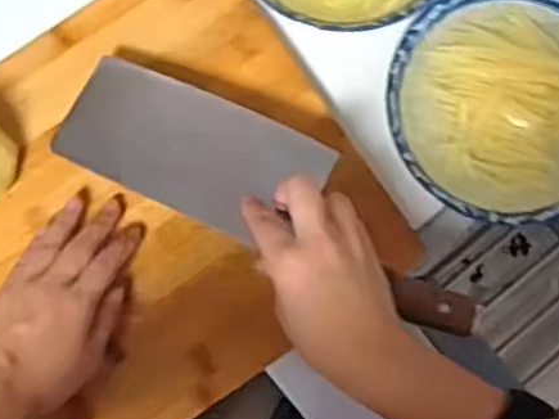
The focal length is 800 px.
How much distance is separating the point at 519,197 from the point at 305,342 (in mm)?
214

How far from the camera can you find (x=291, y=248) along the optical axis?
47.2 cm

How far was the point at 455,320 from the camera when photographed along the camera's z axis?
50.9cm

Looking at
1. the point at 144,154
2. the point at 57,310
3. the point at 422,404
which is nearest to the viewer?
the point at 422,404

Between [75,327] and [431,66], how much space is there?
315 mm

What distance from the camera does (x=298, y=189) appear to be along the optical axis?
493 mm

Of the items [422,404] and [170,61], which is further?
[170,61]

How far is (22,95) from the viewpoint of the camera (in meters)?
0.611

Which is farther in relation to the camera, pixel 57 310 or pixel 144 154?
pixel 144 154

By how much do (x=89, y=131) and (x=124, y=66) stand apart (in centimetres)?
5.3

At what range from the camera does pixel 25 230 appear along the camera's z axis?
599 millimetres

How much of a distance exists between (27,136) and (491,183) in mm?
350

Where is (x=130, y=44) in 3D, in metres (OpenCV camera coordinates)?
(-0.115, -0.127, 0.615)

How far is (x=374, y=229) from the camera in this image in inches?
23.63

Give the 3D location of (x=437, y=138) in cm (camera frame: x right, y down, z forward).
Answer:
(11.7, -5.3, 59.1)

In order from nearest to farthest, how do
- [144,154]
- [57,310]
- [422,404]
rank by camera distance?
[422,404], [57,310], [144,154]

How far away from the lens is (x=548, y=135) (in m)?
0.589

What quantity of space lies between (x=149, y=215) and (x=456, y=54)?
25.9 cm

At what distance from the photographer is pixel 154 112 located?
1.881 ft

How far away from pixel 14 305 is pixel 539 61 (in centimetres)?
41.0

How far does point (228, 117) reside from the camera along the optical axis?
0.569 metres

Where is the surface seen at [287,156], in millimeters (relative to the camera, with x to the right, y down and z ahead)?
(5, -37, 561)
